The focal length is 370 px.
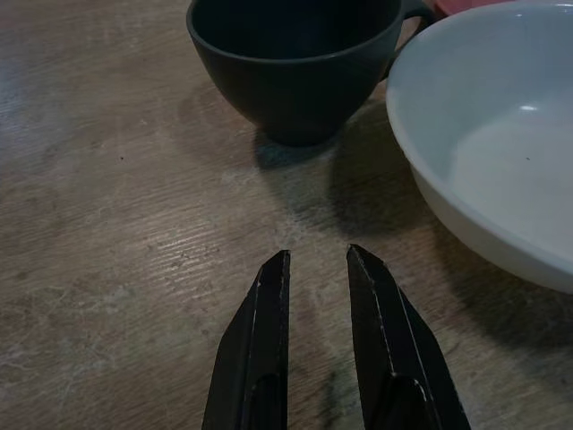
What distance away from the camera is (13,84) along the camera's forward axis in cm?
24.3

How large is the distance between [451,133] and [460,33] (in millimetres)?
43

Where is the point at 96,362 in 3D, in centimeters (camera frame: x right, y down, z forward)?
(-7.1, 5.4, 13.2)

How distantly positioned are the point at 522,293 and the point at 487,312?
0.056 feet

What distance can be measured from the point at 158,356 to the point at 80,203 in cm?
9.0

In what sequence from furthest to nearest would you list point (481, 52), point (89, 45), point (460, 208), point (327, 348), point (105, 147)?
point (89, 45) > point (105, 147) > point (481, 52) > point (327, 348) > point (460, 208)

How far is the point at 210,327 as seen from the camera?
0.451 ft

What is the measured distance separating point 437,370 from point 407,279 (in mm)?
81

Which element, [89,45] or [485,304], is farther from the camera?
[89,45]

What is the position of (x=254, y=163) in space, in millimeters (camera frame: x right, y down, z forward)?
(-18, -26, 188)

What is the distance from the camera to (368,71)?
141 mm

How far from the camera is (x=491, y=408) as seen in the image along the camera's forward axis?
0.116m

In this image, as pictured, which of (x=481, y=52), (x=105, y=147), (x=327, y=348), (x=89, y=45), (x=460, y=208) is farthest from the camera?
(x=89, y=45)

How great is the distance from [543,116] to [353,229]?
112mm

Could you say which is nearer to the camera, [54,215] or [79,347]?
[79,347]

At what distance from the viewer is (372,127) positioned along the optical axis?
19.9cm

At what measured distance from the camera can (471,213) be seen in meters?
0.105

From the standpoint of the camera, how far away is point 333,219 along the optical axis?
16.5 cm

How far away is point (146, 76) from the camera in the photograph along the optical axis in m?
0.239

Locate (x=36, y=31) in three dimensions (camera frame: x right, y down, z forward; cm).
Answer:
(-19.8, -14.2, 28.4)

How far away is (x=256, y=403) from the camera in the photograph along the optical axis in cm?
6.3

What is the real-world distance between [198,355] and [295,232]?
6.3cm
